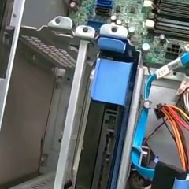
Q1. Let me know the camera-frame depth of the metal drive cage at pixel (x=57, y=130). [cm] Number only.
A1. 36.4

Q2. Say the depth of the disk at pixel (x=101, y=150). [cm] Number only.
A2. 20.0

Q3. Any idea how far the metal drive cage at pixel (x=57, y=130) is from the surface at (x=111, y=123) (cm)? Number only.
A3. 17.3

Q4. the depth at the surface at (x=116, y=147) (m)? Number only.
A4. 0.200

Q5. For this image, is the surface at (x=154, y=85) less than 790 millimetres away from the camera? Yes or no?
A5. Yes.

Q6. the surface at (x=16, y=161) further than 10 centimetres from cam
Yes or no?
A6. Yes.

